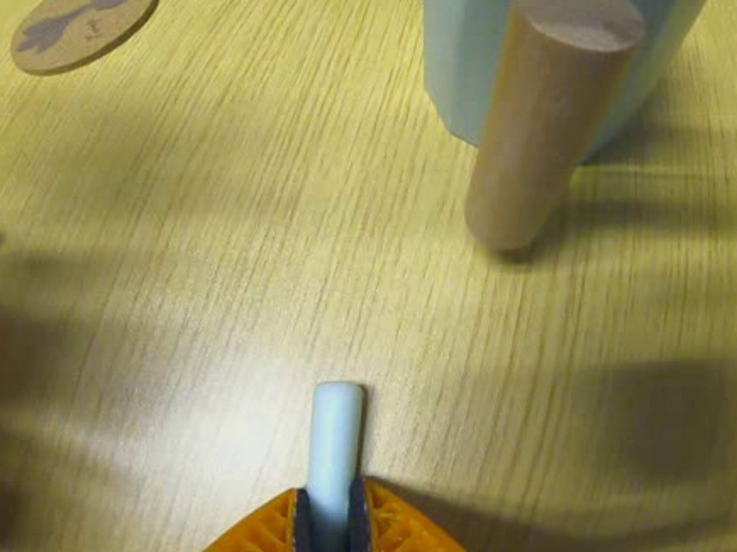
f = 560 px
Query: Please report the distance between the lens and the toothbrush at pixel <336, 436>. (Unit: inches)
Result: about 5.5 in
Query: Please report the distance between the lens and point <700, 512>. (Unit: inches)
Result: about 5.1 in
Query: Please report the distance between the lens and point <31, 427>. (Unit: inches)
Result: about 6.0 in
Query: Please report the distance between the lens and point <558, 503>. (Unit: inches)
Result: about 5.4 in
